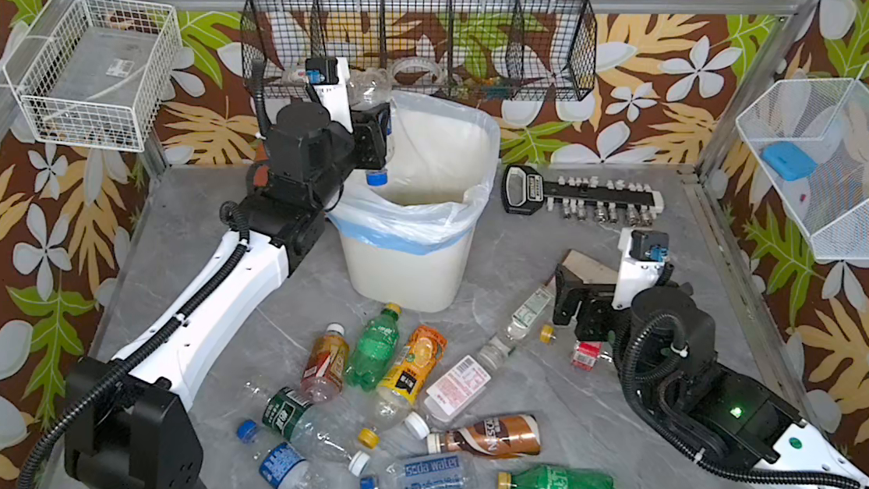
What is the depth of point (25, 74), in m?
0.77
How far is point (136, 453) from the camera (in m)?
0.44
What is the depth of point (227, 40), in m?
1.01
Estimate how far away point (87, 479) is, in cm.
46.6
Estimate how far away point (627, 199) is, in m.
1.16
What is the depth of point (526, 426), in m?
0.82
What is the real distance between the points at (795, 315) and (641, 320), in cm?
65.4
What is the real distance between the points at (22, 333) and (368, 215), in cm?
53.8
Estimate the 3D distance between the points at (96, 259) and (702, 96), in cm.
118.7
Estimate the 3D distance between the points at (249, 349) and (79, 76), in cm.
50.0
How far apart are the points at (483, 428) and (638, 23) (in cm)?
72.8
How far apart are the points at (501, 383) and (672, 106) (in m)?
0.66
